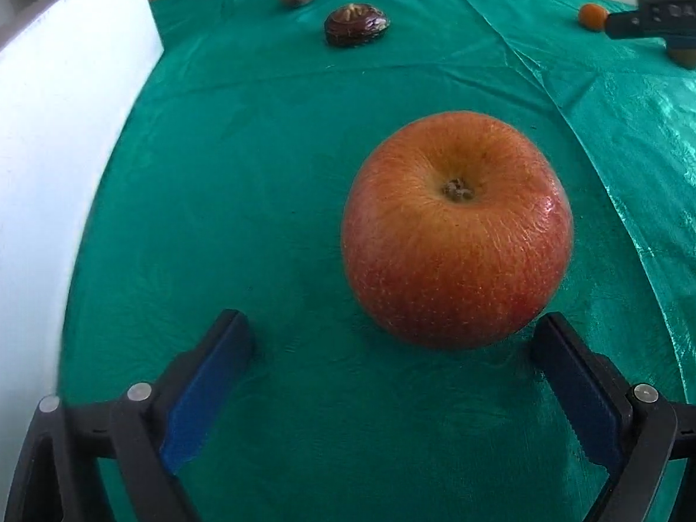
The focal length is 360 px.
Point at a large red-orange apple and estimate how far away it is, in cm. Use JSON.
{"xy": [456, 232], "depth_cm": 7.8}
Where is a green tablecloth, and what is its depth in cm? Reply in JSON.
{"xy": [288, 155], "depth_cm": 16.6}
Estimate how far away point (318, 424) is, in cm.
9.7
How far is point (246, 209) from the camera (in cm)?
14.7
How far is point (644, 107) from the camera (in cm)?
19.9
